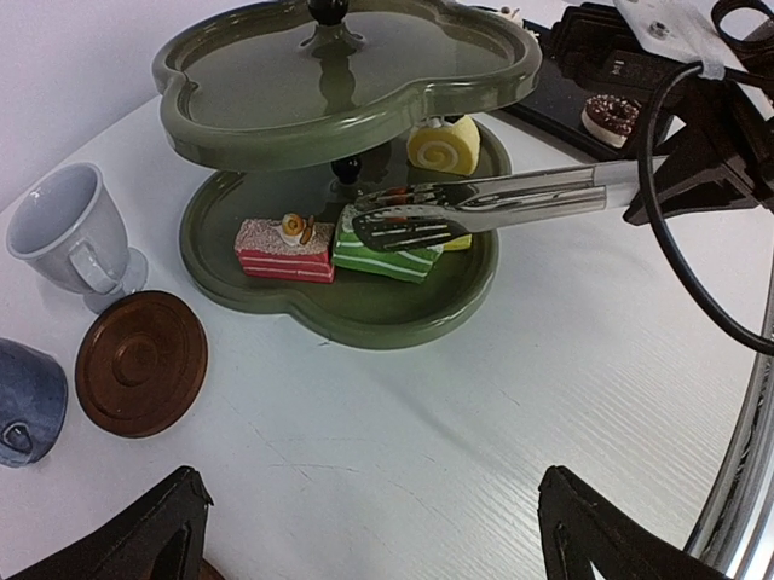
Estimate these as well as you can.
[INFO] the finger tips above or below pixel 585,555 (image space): above
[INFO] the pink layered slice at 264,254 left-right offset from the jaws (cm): left by 7.4
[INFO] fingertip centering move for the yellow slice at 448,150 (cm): right by 5.9 / up by 4.8
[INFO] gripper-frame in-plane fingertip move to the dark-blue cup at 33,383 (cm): left by 23.9 / down by 6.7
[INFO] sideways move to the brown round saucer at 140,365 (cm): left by 16.3
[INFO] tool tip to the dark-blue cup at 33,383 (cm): 26.7
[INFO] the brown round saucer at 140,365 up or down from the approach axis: down
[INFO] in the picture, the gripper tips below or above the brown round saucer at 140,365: below
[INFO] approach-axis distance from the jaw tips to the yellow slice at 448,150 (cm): 27.9
